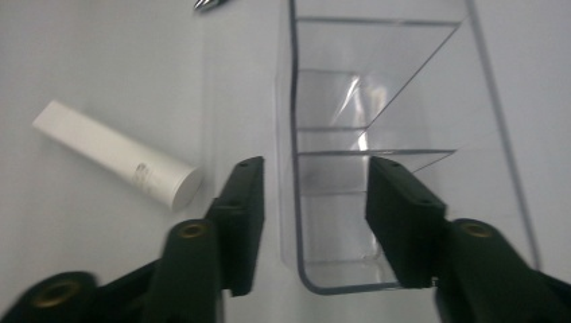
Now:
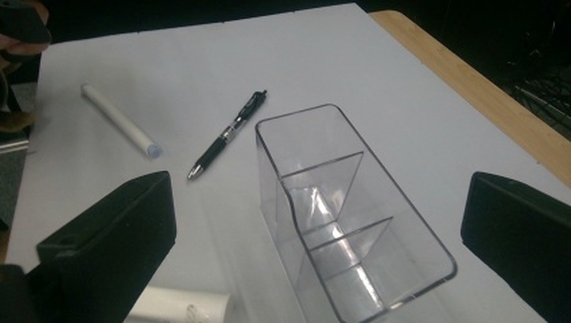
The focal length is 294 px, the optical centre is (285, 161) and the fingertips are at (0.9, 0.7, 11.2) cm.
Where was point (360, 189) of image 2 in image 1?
[420, 93]
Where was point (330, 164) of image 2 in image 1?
[392, 29]
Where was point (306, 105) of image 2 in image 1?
out of view
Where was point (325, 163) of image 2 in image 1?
[382, 21]
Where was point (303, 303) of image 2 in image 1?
[283, 210]
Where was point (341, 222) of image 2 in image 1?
[371, 133]
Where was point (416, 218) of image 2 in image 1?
[502, 166]
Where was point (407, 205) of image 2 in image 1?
[496, 142]
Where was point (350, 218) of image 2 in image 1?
[385, 132]
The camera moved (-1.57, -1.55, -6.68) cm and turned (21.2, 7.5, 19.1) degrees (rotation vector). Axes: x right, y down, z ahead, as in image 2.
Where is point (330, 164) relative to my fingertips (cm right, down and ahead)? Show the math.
Same point in image 1: (392, 29)
Lens distortion: small
Corrected for the turn = (392, 29) rotated by (-21.2, -7.5, -19.1) degrees = (317, 128)
Disparity in y = 128 - 164 = -36 px
Pixels from centre = 128 - 161 = -33 px
Depth = (focal length · move down - pixels from centre · move ahead) / disparity = (294 · (-1.55) - (-33) · (-6.68)) / (-36) = (-455.7 - 220.44) / (-36) = -676.14 / (-36) = 18.8 cm
Right of the camera = (x - centre x) · depth / focal length = (330 - 285) · 18.8 / 294 = 2.9 cm
Down from the camera = (y - centre y) · depth / focal length = (164 - 161) · 18.8 / 294 = 0.2 cm
Offset = (right, down, depth) - fingertips = (2.9, 0.2, 18.8) - (0.9, 0.7, 11.2) = (2.0, -0.5, 7.6) cm
Between the fingers? no
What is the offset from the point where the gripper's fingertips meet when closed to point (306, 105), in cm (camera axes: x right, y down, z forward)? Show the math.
Same point in image 1: out of view, so can't triangulate
Depth by eye ≈ 35.8 cm
Right of the camera = (x - centre x) · depth / focal length = (306 - 285) · 35.8 / 294 = 2.6 cm
Down from the camera = (y - centre y) · depth / focal length = (105 - 161) · 35.8 / 294 = -6.8 cm
Offset = (right, down, depth) - fingertips = (2.6, -6.8, 35.8) - (0.9, 0.7, 11.2) = (1.7, -7.5, 24.6) cm
Between the fingers? no
